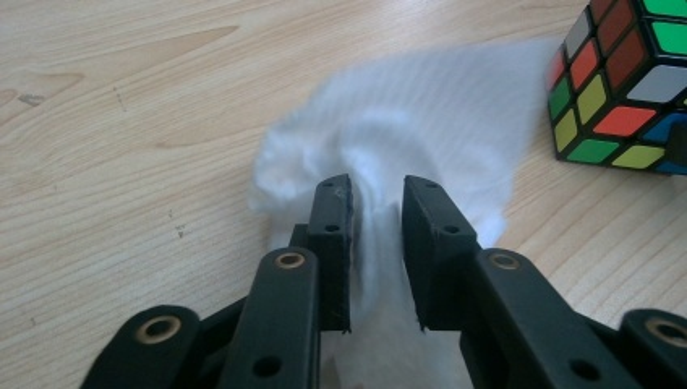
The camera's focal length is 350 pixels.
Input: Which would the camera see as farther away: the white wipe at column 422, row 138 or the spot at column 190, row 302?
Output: The white wipe at column 422, row 138
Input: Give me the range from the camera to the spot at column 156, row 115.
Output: 14.6 centimetres
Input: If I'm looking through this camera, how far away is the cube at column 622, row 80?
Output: 12.1 centimetres
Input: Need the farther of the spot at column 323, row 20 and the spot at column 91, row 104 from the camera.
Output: The spot at column 323, row 20
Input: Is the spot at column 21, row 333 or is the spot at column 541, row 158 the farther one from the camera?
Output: The spot at column 541, row 158
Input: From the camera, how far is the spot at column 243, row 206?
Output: 12.9 centimetres
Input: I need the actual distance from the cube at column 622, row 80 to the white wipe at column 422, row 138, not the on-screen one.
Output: 7.1 centimetres
